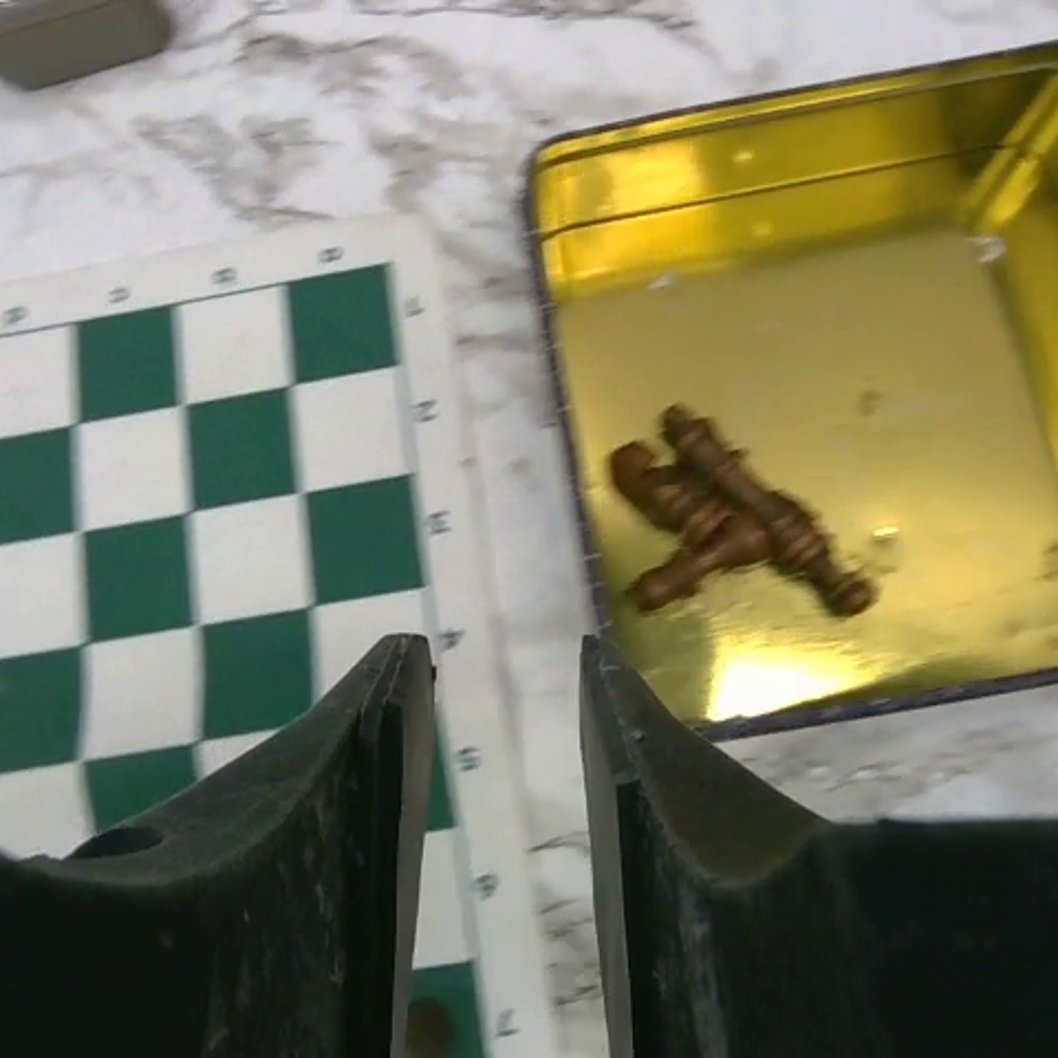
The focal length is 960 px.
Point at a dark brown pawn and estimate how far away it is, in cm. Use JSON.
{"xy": [664, 585], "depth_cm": 27.8}
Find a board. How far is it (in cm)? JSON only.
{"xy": [20, 527], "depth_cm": 31.2}
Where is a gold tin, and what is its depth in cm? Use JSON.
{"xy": [865, 263], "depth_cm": 30.7}
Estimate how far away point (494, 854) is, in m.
0.279
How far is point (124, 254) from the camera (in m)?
0.331
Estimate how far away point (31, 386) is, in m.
0.322
